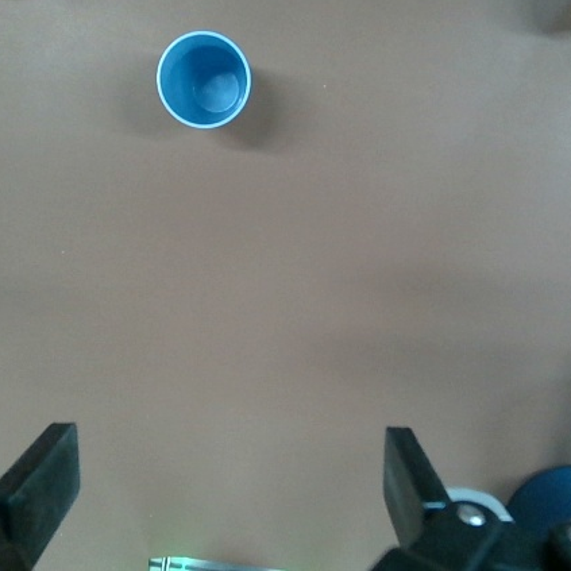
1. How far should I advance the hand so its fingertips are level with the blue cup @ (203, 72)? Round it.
15 in
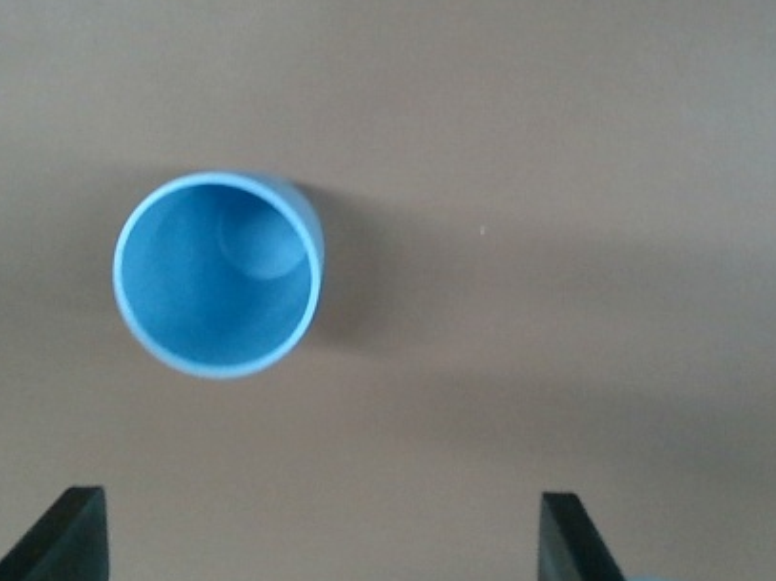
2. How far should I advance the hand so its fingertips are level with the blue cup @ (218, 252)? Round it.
9 in
